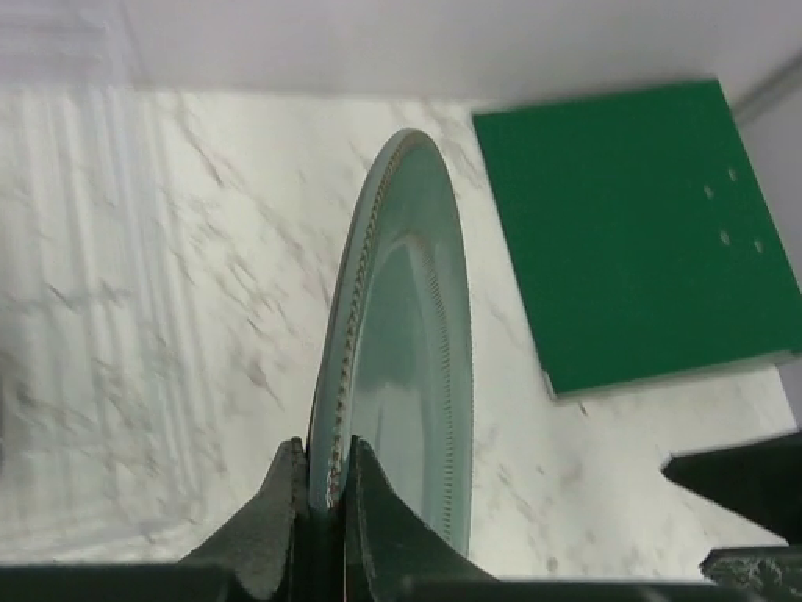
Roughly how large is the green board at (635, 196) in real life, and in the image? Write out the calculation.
Real size ≈ 30.3 cm
Edges: (608, 96), (684, 370)
Apparent size = √((684 - 608)² + (370 - 96)²) = 284 px
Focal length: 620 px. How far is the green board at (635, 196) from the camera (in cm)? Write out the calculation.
Distance from the camera = focal length · real size / apparent size = 620 · 30.3 / 284 = 66.1 cm
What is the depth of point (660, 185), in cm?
62.9
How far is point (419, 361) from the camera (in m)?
0.232
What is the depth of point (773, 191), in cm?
72.9
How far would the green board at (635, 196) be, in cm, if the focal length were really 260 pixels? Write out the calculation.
Distance from the camera = focal length · real size / apparent size = 260 · 30.3 / 284 = 27.7 cm
